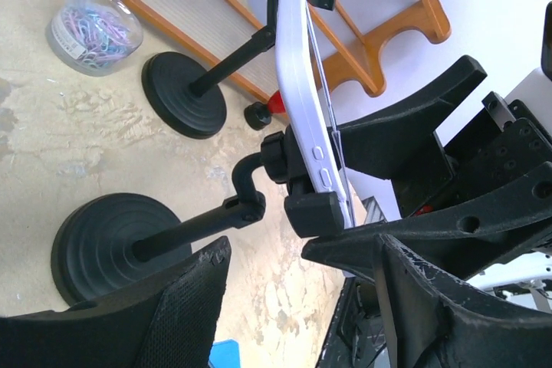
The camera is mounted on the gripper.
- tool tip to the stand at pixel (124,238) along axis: 7 cm
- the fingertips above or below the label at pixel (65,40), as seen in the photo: Below
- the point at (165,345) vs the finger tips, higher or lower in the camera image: Lower
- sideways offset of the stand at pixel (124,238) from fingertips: Left by 16 cm
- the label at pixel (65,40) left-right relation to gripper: Left
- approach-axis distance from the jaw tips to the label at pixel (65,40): 21 cm
